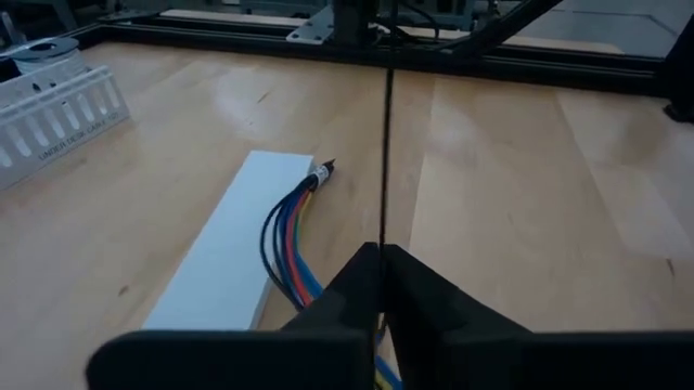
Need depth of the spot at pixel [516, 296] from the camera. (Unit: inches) 7 in
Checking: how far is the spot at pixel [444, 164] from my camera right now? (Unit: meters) 0.28 m
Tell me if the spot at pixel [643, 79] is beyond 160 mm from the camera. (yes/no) yes
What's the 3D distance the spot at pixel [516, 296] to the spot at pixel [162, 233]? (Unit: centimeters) 21 cm
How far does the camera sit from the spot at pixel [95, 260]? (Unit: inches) 8 in
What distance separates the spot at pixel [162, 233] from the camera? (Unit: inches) 9 in
